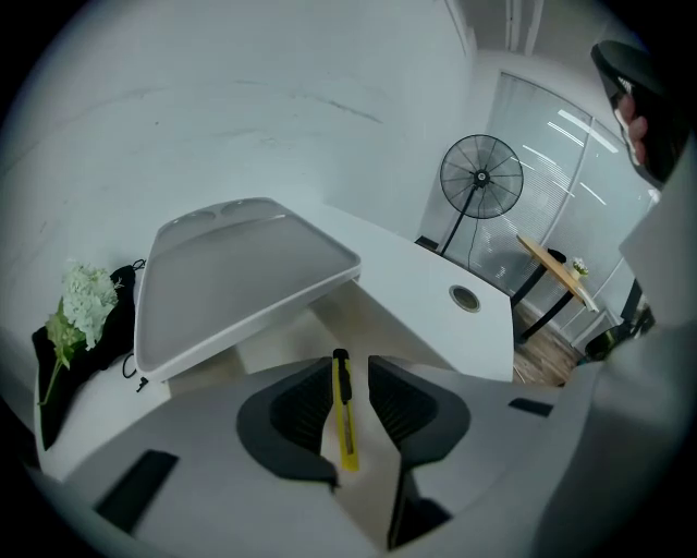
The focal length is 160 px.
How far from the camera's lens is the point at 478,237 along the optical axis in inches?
59.79

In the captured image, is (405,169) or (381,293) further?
(405,169)

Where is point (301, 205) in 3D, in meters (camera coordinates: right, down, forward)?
(-0.144, -0.227, 0.472)

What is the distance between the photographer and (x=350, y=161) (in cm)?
51.6

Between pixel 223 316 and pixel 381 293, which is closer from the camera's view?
pixel 223 316

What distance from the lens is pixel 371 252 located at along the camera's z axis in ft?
1.111

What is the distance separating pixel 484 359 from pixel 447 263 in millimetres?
238

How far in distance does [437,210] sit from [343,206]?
1.520 meters

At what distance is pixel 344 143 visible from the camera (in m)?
0.450

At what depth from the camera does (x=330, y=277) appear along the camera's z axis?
0.453 feet

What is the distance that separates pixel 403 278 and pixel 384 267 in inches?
1.60

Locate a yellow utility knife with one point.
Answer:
(344, 420)

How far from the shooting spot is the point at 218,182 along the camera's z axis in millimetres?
261

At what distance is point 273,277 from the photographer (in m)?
0.127

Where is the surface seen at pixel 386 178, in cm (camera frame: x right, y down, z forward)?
(19.3, -51.0, 74.5)

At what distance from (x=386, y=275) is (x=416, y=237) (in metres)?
1.816

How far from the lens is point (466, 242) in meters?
1.627

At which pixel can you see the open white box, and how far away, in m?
(364,319), 0.173 m

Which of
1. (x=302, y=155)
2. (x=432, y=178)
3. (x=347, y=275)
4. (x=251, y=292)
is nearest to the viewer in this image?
(x=251, y=292)
